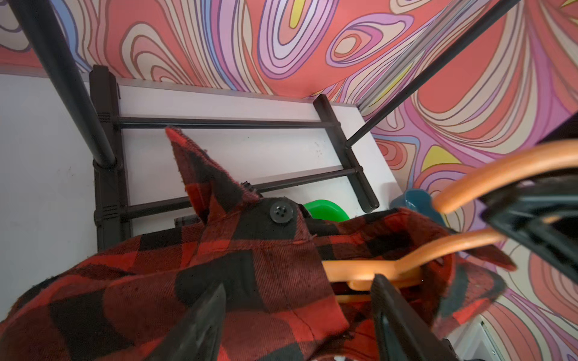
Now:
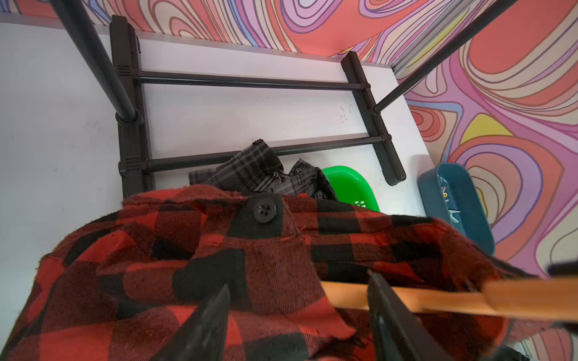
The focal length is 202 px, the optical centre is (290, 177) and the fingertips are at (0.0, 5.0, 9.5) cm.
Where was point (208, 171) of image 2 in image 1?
[195, 217]
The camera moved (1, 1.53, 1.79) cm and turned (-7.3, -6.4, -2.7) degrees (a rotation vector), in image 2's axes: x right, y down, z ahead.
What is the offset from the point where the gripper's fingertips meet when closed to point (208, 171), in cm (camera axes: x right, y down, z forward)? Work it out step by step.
Match in image 1: (195, 217)
Lens distortion: small, but non-square pixels can throw off triangulation
Depth by eye ≈ 24.9 cm
Right of the camera = (x - centre x) × depth / focal length = (208 - 290) × 24.9 / 202 = -10.1 cm
Down from the camera = (y - centre y) × depth / focal length = (171 - 177) × 24.9 / 202 = -0.7 cm
Offset = (right, down, depth) - fingertips = (-10.1, -0.7, 24.9) - (0.0, 5.0, 9.5) = (-10.1, -5.7, 15.4) cm
Between the fingers? no
